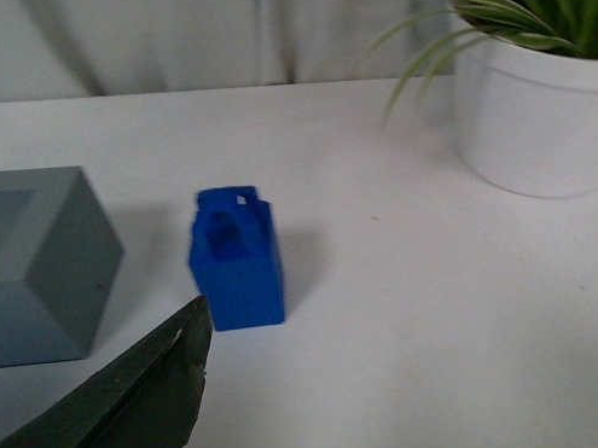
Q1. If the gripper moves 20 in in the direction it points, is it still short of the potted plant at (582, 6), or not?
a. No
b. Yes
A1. a

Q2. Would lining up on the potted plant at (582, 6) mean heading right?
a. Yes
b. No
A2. a

